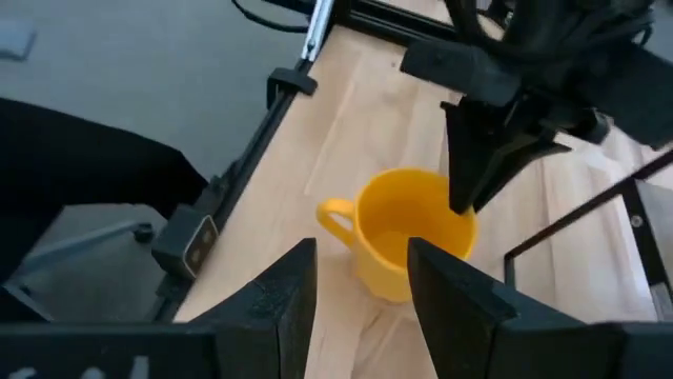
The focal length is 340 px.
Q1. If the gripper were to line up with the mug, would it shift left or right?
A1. right

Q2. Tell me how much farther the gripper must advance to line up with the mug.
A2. 0.176 m

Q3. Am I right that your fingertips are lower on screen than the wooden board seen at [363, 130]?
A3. yes

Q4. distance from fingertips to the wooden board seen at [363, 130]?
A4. 0.317 m

